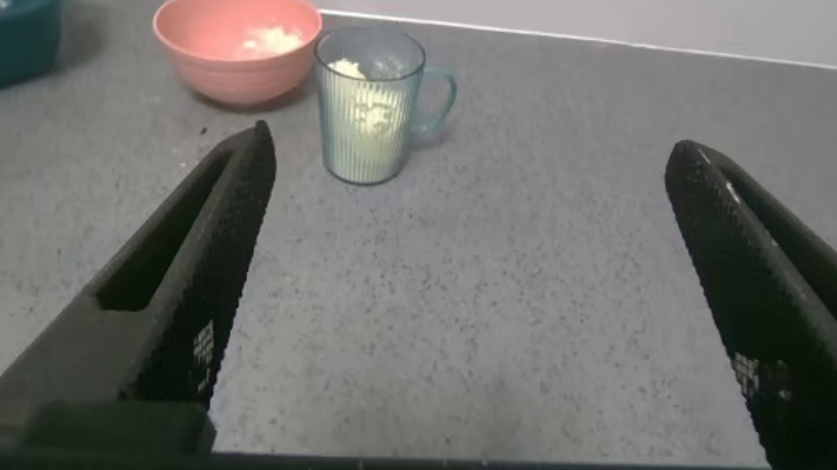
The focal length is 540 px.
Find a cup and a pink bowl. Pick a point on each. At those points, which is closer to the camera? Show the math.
Cup: at (364, 104), depth: about 39.6 cm
Pink bowl: at (237, 30), depth: about 55.7 cm
Compare the depths: 39.6 < 55.7
Closer to the camera: cup
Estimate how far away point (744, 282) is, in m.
0.09
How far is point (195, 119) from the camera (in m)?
0.49
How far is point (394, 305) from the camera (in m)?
0.37
